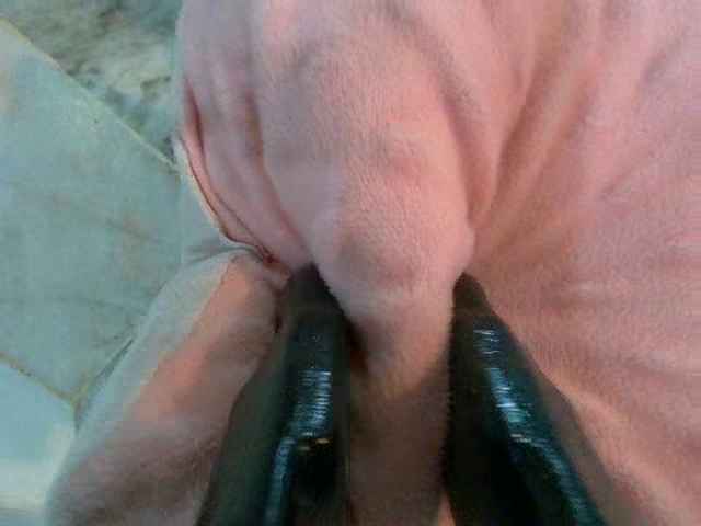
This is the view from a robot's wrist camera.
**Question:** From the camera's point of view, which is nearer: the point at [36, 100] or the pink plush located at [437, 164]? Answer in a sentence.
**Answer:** Between the point at [36, 100] and the pink plush located at [437, 164], the one closer to the camera is the pink plush located at [437, 164].

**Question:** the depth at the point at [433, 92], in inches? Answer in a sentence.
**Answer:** The distance from the camera to the point at [433, 92] is 2.8 inches.

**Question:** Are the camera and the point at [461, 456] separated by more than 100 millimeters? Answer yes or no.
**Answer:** No

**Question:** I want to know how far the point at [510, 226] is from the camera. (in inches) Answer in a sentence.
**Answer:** The point at [510, 226] appears at a camera distance of 3.7 inches.

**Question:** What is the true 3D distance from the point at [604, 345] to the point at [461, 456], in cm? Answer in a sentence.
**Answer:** The point at [604, 345] and the point at [461, 456] sit about 4.1 centimeters from each other.

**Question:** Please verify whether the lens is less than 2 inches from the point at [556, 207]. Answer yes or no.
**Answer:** No

